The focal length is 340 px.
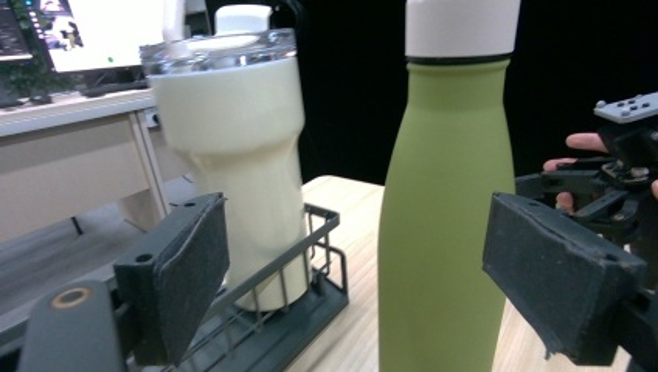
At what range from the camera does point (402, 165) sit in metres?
0.151

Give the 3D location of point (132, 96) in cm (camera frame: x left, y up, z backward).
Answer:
(82.8, 37.8, -141.1)

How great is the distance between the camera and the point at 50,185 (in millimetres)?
1248

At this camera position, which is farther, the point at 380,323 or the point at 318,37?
the point at 318,37

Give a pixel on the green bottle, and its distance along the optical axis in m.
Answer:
(446, 225), 0.144 m

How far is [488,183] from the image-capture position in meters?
0.139

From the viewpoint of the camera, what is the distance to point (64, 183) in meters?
1.281

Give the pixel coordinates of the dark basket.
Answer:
(311, 299)

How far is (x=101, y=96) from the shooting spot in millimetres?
1411

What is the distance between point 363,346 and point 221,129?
0.218 meters

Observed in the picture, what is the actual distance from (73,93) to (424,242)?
184.1 cm

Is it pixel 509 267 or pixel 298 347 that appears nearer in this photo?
pixel 509 267

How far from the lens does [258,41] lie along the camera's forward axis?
19.5 centimetres

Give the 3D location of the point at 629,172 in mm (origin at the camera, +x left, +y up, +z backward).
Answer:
(-245, 11, -273)

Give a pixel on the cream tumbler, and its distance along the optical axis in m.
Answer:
(235,165), 0.217 m

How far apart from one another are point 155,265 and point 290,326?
257 mm

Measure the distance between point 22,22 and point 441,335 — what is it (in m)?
1.954

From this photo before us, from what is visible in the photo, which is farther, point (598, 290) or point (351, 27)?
point (351, 27)

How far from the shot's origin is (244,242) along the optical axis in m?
0.243

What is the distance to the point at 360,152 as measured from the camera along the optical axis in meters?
1.386
